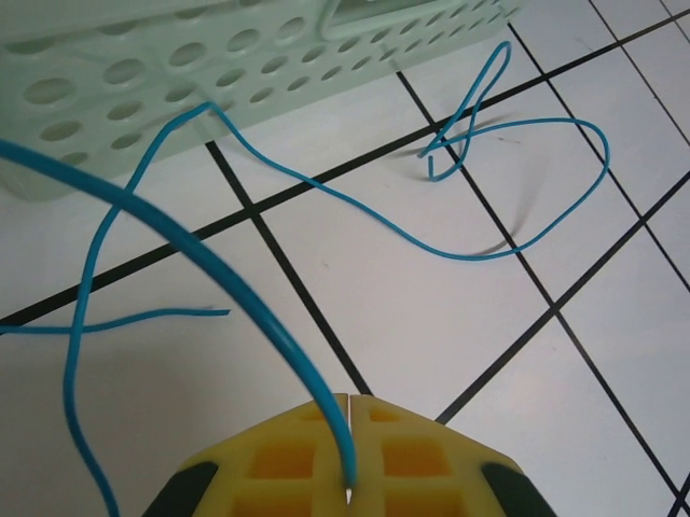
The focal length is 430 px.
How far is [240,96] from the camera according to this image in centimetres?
13.0

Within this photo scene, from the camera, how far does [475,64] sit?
0.224m

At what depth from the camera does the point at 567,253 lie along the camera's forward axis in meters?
0.208

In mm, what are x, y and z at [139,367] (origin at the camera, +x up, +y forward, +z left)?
(-31, 122, 59)

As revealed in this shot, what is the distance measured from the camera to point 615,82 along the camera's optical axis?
27.6 centimetres

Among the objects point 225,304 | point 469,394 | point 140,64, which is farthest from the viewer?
point 469,394

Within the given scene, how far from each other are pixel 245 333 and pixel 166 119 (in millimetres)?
68

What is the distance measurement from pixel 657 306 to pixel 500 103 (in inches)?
5.32

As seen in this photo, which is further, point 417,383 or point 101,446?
point 417,383

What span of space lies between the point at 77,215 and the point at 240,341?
2.46 inches

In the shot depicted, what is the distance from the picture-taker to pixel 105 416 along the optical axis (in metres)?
0.115

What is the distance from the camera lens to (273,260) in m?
0.148

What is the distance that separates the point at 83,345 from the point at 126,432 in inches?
1.07

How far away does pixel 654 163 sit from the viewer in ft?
0.872

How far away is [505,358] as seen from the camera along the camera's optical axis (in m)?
0.174

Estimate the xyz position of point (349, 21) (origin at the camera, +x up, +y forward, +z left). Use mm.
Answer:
(67, 119, -2)

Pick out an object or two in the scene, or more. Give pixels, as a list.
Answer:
- blue cable [226,280]

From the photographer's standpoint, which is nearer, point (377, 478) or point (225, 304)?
point (377, 478)
